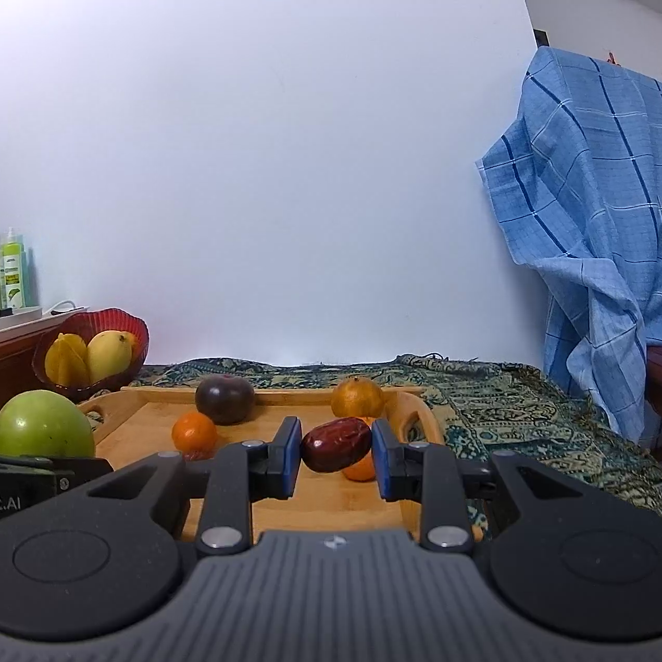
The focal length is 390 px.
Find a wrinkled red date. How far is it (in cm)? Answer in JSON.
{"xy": [339, 442], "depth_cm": 13.3}
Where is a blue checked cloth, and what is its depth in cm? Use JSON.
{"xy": [608, 194], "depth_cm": 55.3}
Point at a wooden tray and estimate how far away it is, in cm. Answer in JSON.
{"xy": [139, 417], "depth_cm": 40.7}
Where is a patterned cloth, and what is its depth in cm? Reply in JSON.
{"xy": [487, 408], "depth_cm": 43.6}
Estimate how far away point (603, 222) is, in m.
0.501
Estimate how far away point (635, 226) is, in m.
0.534
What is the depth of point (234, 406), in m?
0.389
